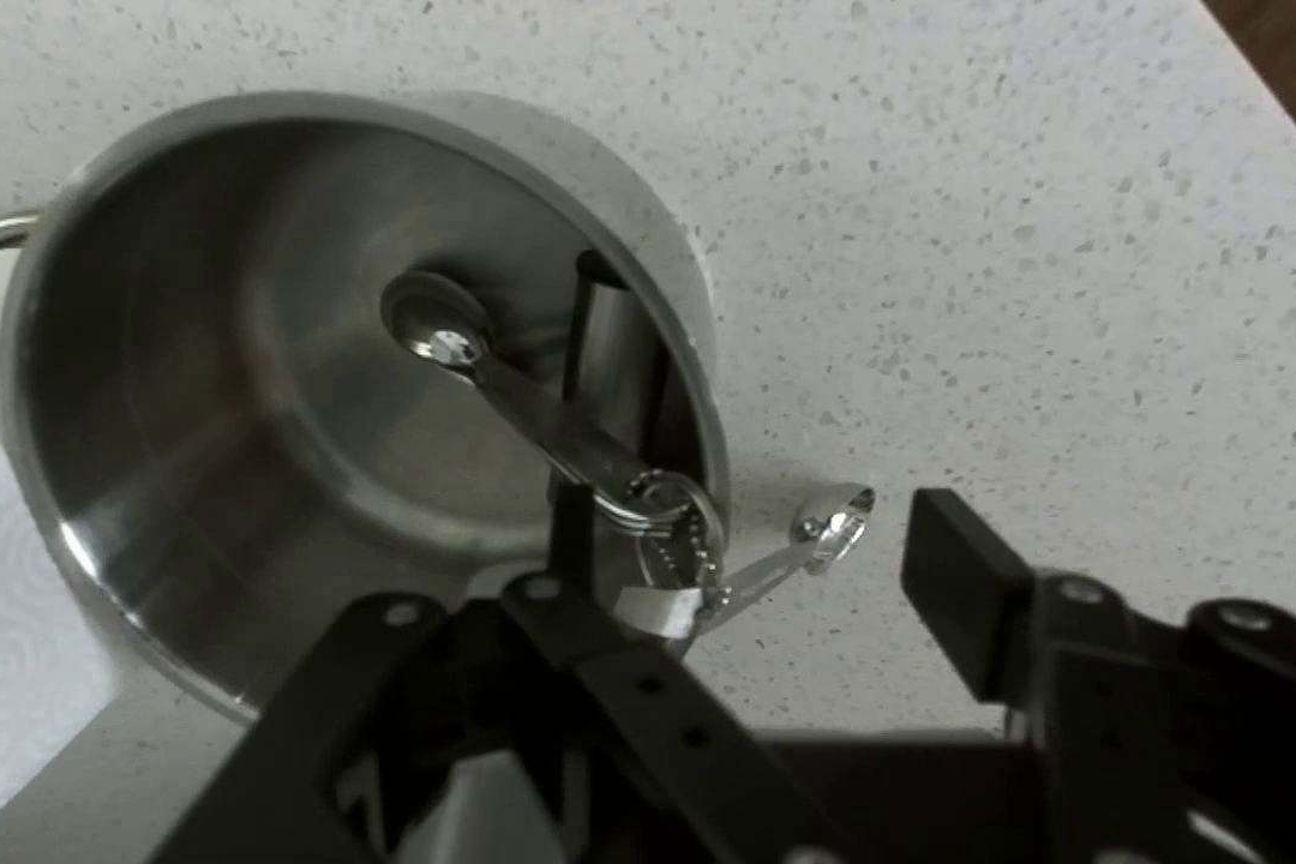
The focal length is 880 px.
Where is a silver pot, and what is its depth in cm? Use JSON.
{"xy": [270, 475], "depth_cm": 28.7}
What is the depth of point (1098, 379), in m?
0.265
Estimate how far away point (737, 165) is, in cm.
25.6
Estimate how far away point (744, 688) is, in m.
0.337
